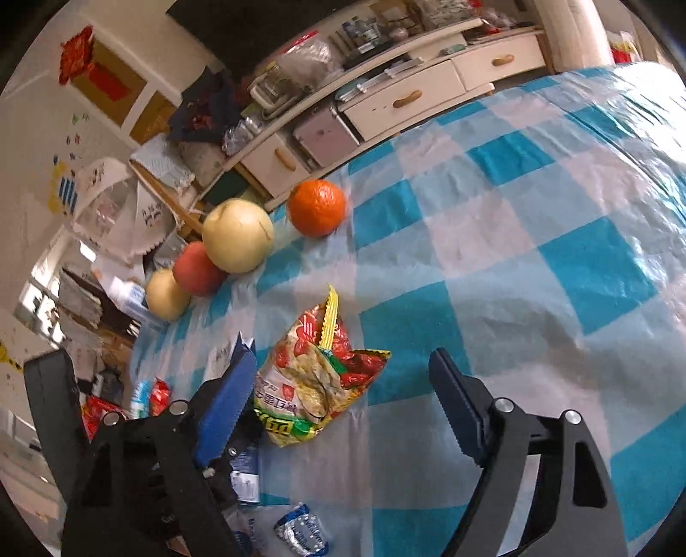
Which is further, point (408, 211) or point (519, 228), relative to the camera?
point (408, 211)

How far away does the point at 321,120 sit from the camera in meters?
0.999

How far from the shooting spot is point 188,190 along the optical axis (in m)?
1.286

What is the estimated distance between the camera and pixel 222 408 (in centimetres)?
7.5

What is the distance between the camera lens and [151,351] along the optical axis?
412 mm

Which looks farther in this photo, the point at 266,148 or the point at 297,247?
the point at 266,148

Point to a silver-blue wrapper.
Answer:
[300,531]

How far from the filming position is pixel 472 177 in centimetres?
16.8

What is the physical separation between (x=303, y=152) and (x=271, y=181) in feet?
0.739

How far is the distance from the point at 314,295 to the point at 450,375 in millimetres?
134

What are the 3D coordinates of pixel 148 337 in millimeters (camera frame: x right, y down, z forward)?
(-459, 124, 480)

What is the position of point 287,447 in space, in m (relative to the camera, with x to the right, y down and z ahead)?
(-0.037, 0.104, 0.142)

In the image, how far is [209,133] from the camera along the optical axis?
1.051 metres

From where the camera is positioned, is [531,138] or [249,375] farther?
[531,138]

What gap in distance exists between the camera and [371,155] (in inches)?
10.60

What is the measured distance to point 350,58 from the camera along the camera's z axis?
85.9cm

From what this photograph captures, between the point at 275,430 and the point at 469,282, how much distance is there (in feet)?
0.422

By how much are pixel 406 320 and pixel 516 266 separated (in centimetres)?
6.9
